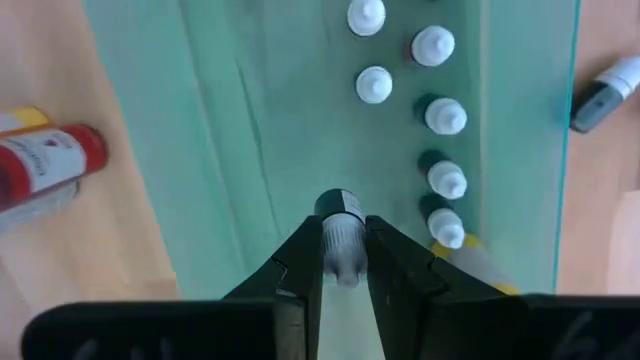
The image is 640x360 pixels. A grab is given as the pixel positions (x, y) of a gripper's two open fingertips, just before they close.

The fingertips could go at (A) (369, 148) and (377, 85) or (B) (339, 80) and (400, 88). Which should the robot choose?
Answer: B

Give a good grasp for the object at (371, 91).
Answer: [[352, 114], [389, 50]]

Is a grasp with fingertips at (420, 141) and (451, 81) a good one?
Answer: Yes

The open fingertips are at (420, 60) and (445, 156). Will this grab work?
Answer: No

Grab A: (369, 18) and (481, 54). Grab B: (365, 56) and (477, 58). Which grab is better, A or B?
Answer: A

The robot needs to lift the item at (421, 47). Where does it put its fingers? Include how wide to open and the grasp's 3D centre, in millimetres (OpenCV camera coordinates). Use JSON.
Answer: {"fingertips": [[416, 10], [426, 87]], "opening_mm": 39, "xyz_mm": [55, -68, 171]}

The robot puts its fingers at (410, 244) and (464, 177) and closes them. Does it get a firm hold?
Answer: No

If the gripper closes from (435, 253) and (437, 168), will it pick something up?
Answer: No

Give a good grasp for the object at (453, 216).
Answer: [[405, 209], [467, 213]]

